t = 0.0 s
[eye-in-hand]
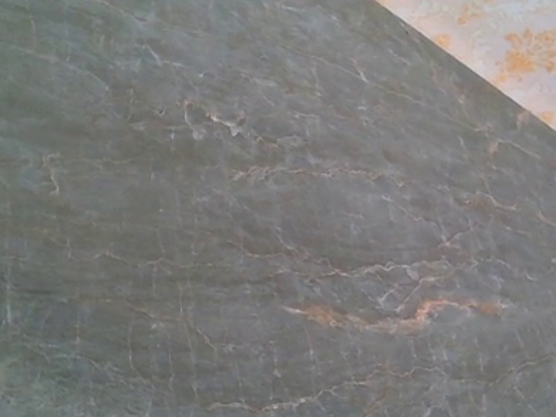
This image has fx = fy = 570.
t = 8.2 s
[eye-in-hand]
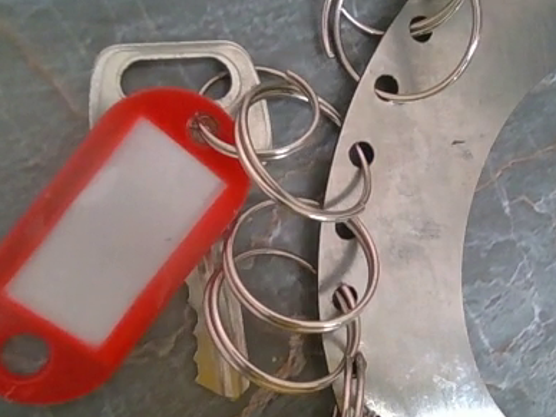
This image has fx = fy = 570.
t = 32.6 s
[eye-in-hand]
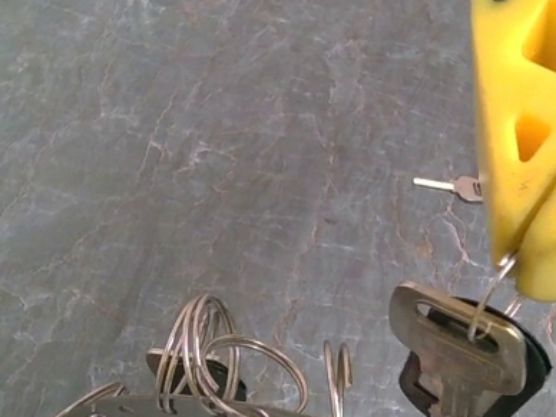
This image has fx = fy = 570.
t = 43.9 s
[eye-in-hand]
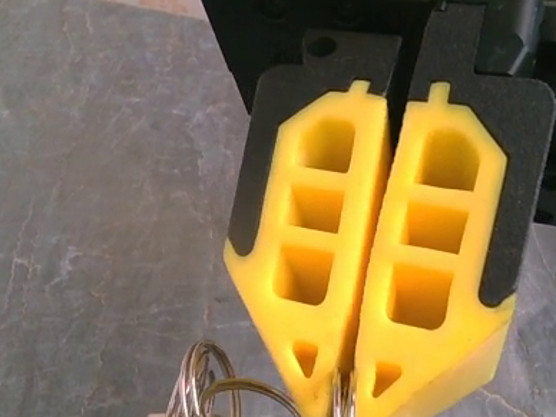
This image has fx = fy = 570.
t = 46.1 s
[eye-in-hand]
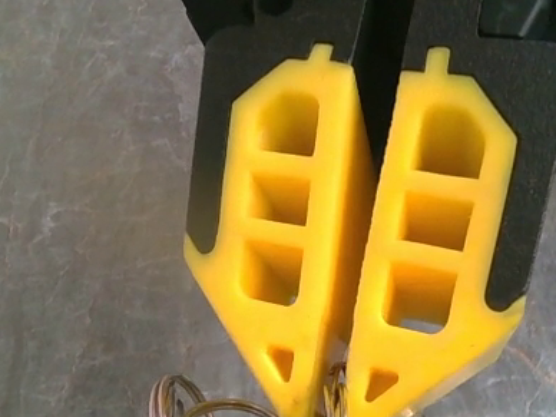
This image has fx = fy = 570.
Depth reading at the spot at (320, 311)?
I'd estimate 9.1 cm.
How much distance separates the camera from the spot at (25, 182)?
Roughly 38.6 cm.
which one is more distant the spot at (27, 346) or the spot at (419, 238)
I'd go with the spot at (27, 346).
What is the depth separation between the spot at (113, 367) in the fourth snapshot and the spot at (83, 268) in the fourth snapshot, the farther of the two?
Roughly 5.2 cm farther from the camera.
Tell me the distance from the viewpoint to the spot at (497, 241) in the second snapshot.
10.2 cm or so.
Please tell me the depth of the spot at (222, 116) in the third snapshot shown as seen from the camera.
I'd say 42.2 cm.
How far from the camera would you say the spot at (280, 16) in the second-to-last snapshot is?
It's 12.5 cm away.
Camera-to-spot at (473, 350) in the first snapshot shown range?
35.5 cm, roughly.
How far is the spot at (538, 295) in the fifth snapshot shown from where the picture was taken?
I'd estimate 32.6 cm.
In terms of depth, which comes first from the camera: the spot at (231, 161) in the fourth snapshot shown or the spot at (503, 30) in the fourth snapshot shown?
The spot at (503, 30) in the fourth snapshot shown is closer to the camera.
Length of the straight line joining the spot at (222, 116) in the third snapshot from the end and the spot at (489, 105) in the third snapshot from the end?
Roughly 35.6 cm in a straight line.
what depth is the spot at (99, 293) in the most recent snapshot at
That's 32.9 cm.
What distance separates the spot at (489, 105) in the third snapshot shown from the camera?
It's roughly 7.6 cm from the lens.
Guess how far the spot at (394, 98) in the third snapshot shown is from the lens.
The camera is 45.9 cm from the spot at (394, 98) in the third snapshot shown.
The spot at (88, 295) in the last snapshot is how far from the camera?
Its depth is about 32.8 cm.
